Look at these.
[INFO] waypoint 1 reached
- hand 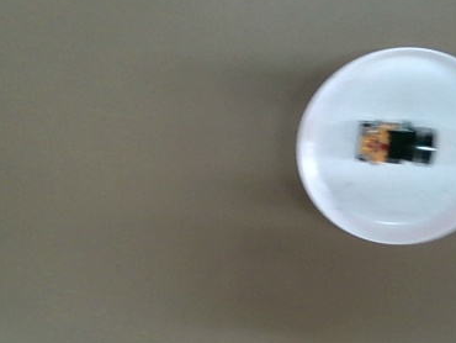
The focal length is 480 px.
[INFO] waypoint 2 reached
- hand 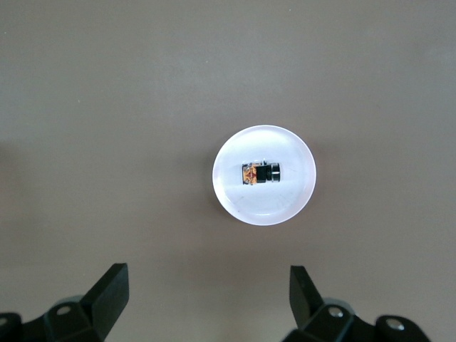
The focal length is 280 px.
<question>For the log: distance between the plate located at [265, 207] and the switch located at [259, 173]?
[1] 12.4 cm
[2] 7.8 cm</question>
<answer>[2]</answer>
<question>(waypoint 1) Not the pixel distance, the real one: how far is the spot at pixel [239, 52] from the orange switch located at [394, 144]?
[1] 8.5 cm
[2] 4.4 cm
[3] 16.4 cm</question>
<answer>[3]</answer>
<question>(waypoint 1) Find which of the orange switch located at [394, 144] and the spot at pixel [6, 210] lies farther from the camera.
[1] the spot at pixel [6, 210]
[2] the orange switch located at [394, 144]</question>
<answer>[1]</answer>
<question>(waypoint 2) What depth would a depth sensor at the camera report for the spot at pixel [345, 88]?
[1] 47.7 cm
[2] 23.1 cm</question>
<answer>[1]</answer>
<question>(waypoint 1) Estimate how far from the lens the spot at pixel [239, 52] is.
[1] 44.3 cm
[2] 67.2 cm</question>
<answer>[1]</answer>
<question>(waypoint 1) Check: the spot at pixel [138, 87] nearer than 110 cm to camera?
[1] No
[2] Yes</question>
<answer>[2]</answer>
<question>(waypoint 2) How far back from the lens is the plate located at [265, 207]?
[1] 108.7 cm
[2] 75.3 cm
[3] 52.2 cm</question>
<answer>[3]</answer>
